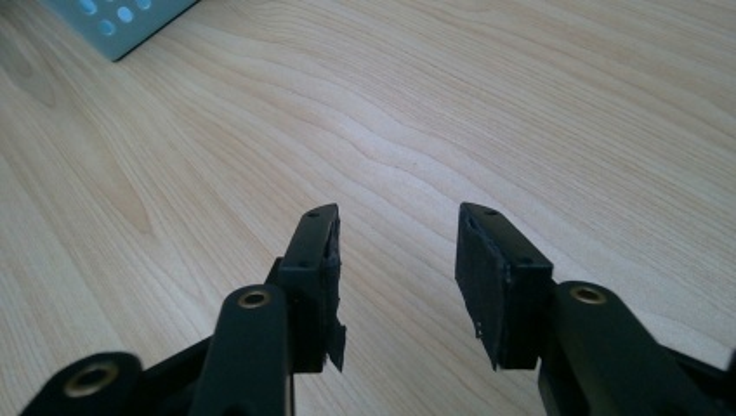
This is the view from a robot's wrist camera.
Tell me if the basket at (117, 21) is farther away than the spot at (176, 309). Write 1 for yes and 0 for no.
1
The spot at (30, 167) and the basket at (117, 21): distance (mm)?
109 mm
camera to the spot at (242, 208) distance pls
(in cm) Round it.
20 cm
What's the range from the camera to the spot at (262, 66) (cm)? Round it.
24 cm
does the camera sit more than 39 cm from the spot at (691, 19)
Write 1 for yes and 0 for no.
0
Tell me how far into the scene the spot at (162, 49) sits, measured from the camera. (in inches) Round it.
10 in
